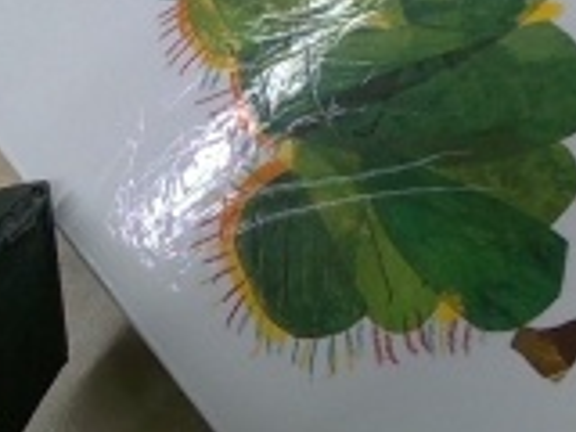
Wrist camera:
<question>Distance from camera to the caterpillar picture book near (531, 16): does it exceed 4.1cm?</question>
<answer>Yes.</answer>
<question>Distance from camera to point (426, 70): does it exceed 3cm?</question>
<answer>Yes.</answer>
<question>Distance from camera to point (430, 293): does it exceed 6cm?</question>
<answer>Yes.</answer>
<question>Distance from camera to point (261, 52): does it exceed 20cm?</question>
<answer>No.</answer>
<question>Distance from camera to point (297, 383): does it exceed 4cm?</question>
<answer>Yes.</answer>
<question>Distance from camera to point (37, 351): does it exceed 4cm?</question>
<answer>Yes.</answer>
